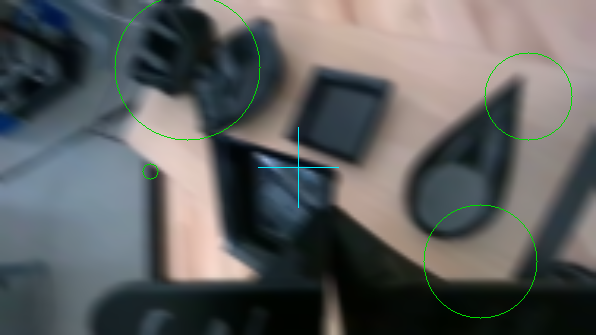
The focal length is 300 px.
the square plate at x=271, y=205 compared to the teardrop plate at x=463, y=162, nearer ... square plate
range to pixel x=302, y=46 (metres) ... 0.269
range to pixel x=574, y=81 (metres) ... 0.172
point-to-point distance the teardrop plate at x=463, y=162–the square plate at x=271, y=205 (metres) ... 0.115
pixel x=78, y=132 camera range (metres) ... 2.537
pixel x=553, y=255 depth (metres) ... 0.136
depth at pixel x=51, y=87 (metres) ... 2.645
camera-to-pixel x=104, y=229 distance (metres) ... 2.096
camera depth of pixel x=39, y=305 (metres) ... 2.213
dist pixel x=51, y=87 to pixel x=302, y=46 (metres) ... 3.302
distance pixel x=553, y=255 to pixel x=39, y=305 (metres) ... 3.072
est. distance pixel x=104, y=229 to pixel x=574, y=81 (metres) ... 2.502
